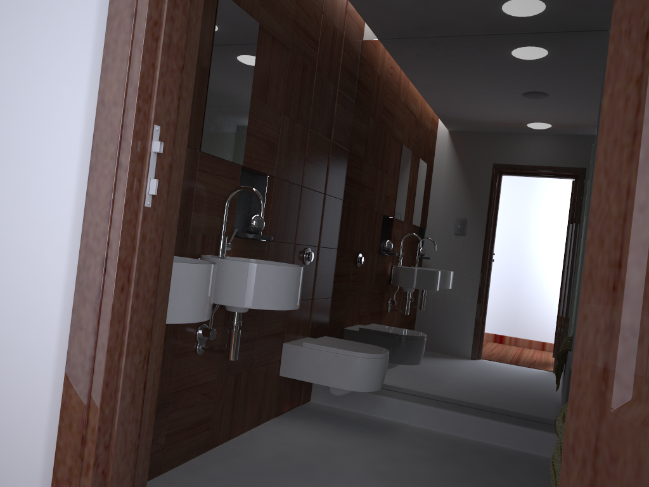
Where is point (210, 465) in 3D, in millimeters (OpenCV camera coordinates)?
(-476, 922, 2339)

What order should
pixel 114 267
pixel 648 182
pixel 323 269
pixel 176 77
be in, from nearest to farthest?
pixel 648 182
pixel 114 267
pixel 176 77
pixel 323 269

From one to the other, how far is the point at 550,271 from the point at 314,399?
158 centimetres

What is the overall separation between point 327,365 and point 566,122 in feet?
6.20

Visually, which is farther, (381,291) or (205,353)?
(381,291)

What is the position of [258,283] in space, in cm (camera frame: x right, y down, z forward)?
(-24, 14, 206)

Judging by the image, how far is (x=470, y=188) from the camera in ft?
10.9

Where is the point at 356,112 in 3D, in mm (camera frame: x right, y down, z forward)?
(207, -845, 3627)

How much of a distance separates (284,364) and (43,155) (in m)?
2.17

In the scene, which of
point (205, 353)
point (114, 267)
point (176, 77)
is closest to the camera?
point (114, 267)

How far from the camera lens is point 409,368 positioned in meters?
3.41

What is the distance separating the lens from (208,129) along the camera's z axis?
2.22 meters

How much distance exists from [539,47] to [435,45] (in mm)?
604

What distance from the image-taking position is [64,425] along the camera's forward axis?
92 cm

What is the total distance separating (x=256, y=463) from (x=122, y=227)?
1790 mm

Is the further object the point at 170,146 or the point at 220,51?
the point at 220,51

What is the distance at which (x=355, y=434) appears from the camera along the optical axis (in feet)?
9.69

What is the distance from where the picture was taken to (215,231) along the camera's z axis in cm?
236

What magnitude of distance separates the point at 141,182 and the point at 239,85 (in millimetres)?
1580

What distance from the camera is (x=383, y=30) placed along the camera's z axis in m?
3.45

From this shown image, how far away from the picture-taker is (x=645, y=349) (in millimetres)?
521

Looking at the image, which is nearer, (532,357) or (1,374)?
(1,374)

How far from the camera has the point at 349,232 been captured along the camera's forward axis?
11.8 feet
